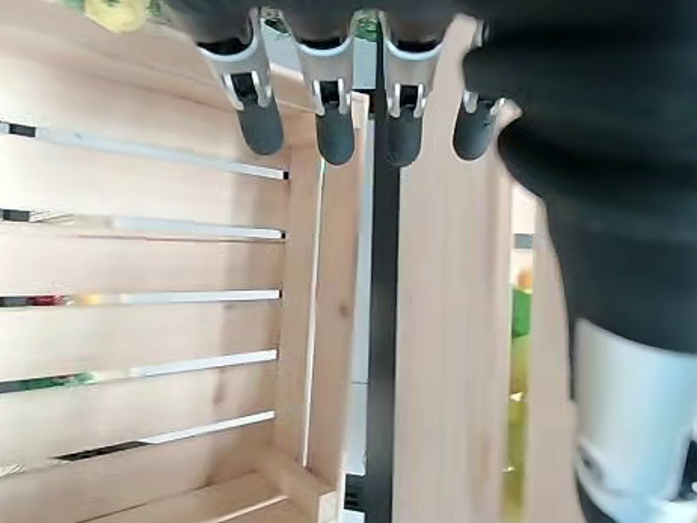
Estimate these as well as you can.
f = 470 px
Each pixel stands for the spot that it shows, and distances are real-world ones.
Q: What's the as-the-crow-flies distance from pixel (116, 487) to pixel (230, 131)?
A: 332mm
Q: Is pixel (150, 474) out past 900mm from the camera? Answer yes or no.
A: No
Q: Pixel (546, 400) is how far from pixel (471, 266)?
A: 58mm
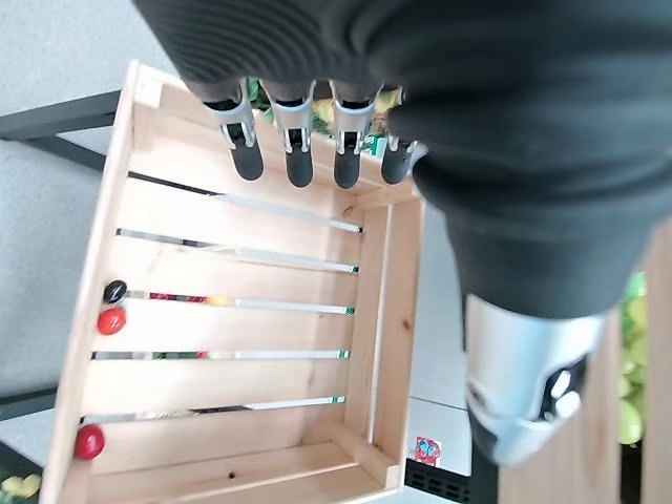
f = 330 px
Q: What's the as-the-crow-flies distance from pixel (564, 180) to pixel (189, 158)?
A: 426mm
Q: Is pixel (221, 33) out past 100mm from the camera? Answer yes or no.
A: No
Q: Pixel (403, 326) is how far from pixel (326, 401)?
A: 169mm
